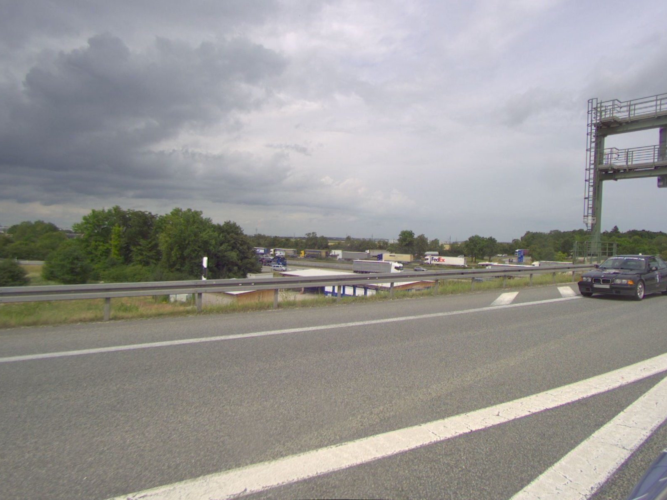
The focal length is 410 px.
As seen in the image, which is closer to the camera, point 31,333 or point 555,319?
point 31,333

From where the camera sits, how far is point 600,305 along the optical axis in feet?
35.1

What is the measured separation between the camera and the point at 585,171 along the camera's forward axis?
1023 inches

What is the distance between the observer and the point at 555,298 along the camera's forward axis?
39.3 feet

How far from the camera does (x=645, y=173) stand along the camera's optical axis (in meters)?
24.8

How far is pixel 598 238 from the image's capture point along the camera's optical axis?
26579 millimetres

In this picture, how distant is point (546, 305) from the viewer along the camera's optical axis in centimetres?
1074

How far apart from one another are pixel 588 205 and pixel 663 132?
5.77 metres

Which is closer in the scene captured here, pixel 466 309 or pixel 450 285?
pixel 466 309

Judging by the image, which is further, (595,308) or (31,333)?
(595,308)

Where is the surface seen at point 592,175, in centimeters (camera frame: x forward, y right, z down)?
(2604, 1662, -459)

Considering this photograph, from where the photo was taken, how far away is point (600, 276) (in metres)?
12.7

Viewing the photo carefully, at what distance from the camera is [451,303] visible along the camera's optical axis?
1115 cm

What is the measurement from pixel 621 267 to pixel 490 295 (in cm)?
430

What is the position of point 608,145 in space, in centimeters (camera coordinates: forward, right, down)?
(2533, 1721, -629)

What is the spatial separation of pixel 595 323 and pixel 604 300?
468cm

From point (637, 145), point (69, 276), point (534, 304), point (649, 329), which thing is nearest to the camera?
point (649, 329)

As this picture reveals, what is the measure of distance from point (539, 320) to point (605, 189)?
23576 millimetres

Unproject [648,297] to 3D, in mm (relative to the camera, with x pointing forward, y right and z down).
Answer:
(12521, 9741, 1401)

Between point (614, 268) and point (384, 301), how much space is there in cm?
758

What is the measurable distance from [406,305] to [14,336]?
8187 mm

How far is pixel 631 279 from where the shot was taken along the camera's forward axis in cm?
1209

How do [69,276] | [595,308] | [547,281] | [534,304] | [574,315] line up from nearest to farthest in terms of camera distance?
[574,315], [595,308], [534,304], [547,281], [69,276]
